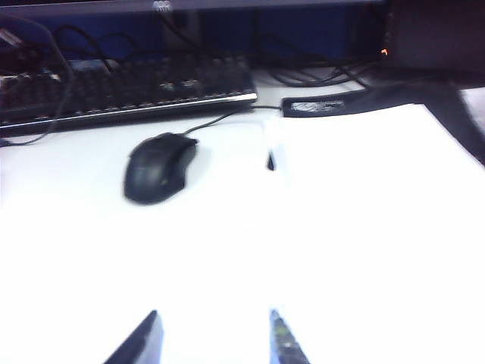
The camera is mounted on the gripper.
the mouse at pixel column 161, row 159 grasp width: 2.4in
